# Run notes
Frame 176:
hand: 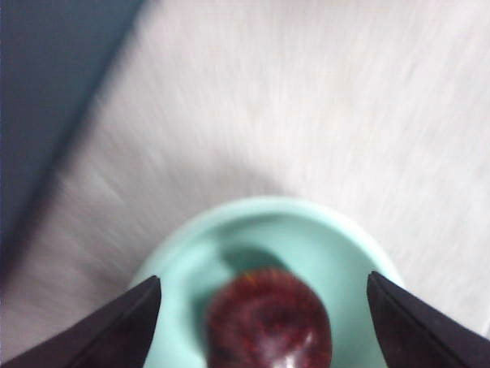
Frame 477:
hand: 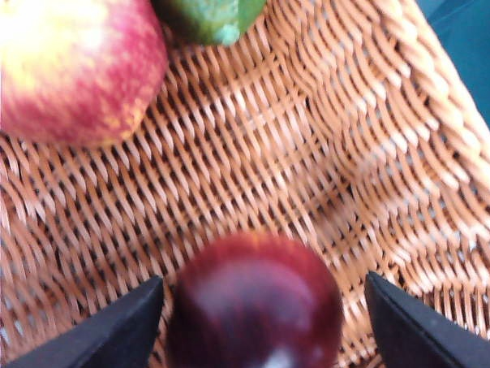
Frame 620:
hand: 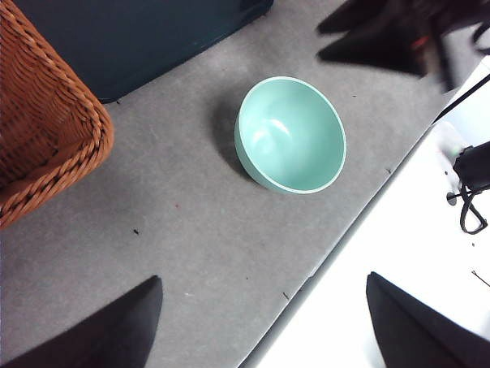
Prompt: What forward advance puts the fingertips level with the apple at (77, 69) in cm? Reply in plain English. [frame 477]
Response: Projected onto the approach axis, the distance from the fingertips to the apple at (77, 69) comes to 0.9 centimeters.

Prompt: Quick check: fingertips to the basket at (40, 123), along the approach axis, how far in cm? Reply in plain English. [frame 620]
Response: Projected onto the approach axis, the distance from the fingertips to the basket at (40, 123) comes to 19.8 centimeters.

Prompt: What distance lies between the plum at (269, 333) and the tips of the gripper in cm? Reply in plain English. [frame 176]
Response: The straight-line distance between the gripper tips and the plum at (269, 333) is 3.6 centimeters.

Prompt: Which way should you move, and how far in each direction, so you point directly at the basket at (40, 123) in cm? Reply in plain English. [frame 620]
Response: To point right at the basket at (40, 123), I need to shift 18.4 centimeters to the left and 2.1 centimeters up.

